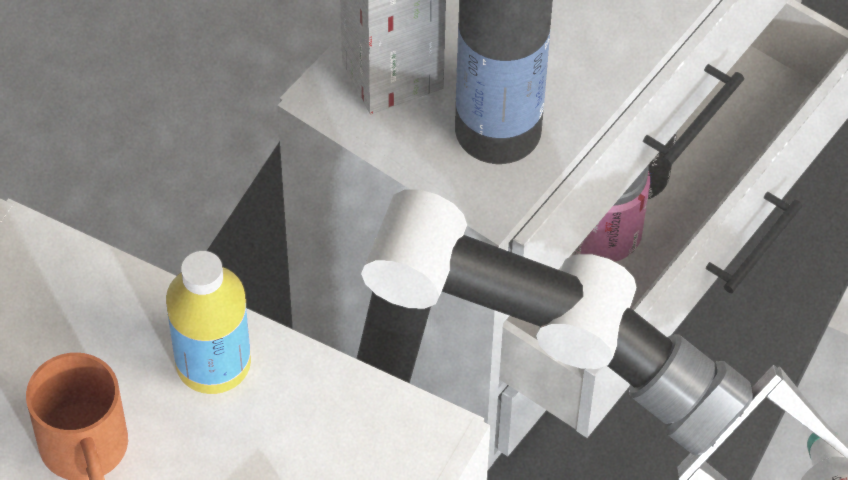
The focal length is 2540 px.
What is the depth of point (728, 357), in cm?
258.0
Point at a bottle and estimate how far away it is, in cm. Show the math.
Position in the image: (208, 325)
Edge pixels: (169, 326), (246, 318)
Apparent size = √((246 − 169)² + (326 − 318)²) = 77 px
Actual size ≈ 5.8 cm
Depth = focal length × actual size / apparent size = 2540 × 5.8 / 77 = 191.3 cm
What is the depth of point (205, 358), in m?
1.924
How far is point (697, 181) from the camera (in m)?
2.511
